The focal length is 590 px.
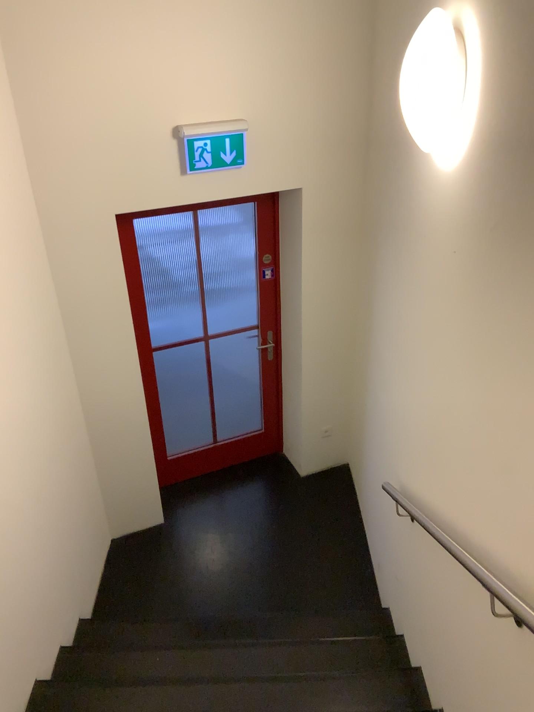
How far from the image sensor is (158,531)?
3900 millimetres

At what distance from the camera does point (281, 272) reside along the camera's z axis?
381 centimetres

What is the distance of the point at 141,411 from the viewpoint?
11.7ft

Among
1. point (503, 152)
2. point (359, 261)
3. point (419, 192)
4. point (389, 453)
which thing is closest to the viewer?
point (503, 152)

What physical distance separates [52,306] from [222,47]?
4.84ft

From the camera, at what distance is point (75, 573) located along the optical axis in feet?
10.2

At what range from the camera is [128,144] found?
9.18ft

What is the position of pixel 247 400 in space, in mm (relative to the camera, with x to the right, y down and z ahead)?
(-133, 380, 4305)

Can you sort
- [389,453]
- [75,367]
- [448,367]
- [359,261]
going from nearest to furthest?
[448,367] < [389,453] < [75,367] < [359,261]

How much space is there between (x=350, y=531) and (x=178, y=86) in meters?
2.83

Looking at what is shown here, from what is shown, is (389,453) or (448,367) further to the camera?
(389,453)

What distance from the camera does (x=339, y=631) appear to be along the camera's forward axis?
293 centimetres

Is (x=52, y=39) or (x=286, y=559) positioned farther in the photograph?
(x=286, y=559)

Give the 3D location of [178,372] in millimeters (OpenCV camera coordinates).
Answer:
(-587, 163, 3957)

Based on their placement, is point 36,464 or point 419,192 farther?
point 36,464

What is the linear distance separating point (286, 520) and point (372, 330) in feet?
4.90

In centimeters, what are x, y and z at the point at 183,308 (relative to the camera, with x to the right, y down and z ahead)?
(-52, -25, 377)

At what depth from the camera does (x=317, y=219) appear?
338cm

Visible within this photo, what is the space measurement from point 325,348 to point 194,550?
5.02ft

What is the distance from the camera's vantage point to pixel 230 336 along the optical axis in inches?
159

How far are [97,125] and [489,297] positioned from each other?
1.97 m

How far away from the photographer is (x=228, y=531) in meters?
3.89

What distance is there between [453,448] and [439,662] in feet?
2.80
